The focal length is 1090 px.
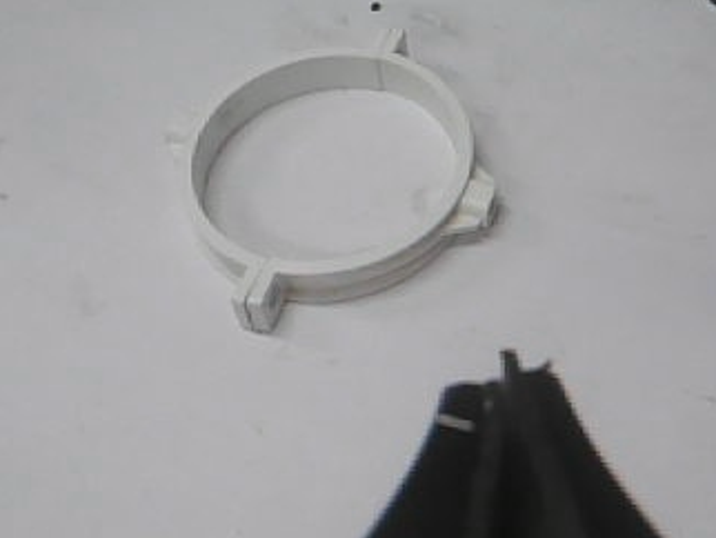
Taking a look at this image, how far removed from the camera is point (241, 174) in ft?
1.550

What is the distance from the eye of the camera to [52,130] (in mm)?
498

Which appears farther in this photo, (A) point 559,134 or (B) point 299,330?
(A) point 559,134

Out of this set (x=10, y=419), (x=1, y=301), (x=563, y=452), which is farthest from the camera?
(x=1, y=301)

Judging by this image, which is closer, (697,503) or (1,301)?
(697,503)

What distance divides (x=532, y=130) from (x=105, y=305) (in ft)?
0.621

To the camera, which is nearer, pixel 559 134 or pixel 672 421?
pixel 672 421

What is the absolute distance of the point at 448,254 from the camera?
0.439m

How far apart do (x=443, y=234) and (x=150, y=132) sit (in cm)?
14.6

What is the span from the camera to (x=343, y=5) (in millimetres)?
525

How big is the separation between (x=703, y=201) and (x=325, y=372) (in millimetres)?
168

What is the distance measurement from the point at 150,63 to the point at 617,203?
0.226 m

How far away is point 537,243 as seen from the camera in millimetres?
437

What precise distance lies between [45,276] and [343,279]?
4.77 inches

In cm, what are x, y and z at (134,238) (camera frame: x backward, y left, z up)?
(-46.0, 9.0, 1.3)

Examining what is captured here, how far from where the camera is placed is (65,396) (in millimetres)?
423

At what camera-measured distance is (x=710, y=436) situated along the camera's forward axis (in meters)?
0.382

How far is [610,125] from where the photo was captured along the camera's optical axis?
0.465 meters

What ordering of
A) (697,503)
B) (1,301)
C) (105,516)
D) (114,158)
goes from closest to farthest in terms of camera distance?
1. (697,503)
2. (105,516)
3. (1,301)
4. (114,158)

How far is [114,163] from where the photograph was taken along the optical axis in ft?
1.586

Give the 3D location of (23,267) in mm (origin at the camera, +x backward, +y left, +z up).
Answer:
(-458, 131, 2)

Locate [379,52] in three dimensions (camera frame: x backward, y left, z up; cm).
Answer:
(-47.7, -0.9, 9.5)

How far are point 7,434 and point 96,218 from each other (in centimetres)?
9.5
